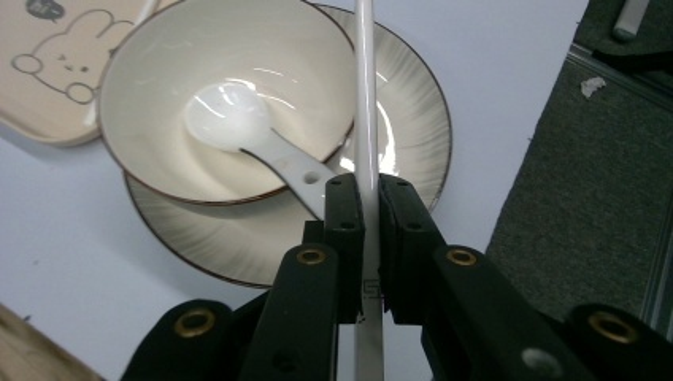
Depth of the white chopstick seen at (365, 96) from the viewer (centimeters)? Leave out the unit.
11.1

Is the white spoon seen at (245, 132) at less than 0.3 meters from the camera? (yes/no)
yes

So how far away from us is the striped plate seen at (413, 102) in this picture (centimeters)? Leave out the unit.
21.5

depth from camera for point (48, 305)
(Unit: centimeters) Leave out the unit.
18.5

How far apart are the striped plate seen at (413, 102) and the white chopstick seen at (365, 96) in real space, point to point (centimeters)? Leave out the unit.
11.3

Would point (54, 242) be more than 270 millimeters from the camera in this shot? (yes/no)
no

